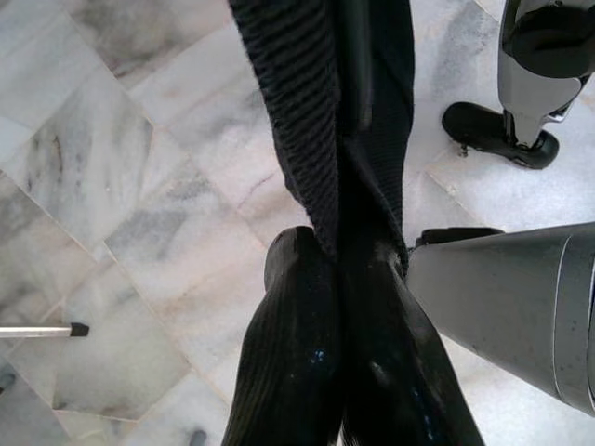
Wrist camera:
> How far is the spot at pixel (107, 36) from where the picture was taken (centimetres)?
Its depth is about 83.6 cm.
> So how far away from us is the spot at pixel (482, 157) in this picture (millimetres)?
About 642 mm from the camera.
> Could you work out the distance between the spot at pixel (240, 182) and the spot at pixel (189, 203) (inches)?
Approximately 4.5 in.
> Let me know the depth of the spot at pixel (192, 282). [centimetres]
Roughly 74.0 cm.
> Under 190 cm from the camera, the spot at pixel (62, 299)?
yes
